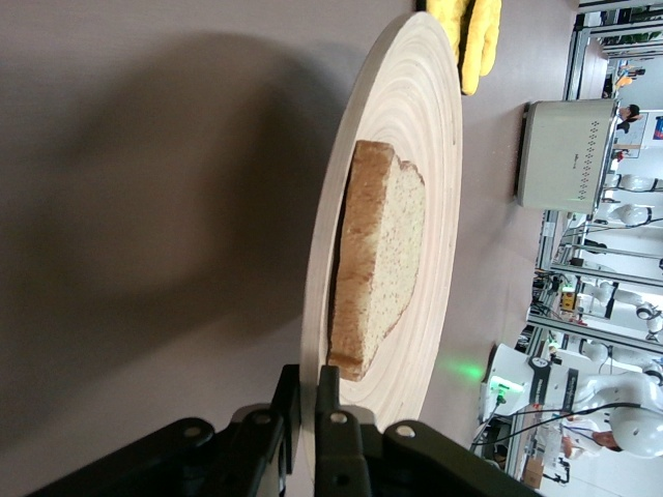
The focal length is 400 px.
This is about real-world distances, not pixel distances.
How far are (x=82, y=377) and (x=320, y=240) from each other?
128mm

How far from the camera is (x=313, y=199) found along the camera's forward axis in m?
0.301

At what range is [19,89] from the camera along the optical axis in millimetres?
142

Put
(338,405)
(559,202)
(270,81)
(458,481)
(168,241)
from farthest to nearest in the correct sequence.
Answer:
1. (559,202)
2. (270,81)
3. (168,241)
4. (338,405)
5. (458,481)

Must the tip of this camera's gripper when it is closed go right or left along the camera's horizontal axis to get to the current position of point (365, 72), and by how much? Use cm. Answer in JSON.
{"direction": "right", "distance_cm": 2.3}

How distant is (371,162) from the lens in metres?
0.164

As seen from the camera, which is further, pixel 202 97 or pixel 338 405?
pixel 202 97

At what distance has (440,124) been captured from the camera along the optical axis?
0.290 meters

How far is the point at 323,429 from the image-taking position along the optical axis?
0.371 ft

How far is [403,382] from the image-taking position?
12.16 inches

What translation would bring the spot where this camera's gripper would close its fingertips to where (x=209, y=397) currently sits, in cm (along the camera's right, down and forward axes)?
(-6.6, 2.6, 8.1)

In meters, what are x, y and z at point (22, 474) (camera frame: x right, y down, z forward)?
(-0.129, 0.091, 0.165)

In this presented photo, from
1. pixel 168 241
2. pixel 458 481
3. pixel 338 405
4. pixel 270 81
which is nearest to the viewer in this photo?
pixel 458 481

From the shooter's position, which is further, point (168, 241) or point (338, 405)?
point (168, 241)

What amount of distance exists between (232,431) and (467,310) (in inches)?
28.21

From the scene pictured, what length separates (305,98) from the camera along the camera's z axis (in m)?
0.272

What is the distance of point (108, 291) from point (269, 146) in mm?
127

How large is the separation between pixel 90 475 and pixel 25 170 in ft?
0.377

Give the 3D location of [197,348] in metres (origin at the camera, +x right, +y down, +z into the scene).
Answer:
(-0.079, 0.055, 0.231)

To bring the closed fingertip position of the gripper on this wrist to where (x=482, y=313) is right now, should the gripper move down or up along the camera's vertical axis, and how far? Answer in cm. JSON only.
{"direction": "down", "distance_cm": 7.2}

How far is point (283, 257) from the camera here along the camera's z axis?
28.2 centimetres

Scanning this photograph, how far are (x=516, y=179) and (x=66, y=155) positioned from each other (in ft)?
3.236

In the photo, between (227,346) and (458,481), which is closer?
(458,481)

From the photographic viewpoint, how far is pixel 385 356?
0.915ft

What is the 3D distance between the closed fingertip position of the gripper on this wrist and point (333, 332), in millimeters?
31

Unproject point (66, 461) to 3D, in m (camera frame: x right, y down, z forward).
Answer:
(-0.120, 0.094, 0.179)

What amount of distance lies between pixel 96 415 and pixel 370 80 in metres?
0.195
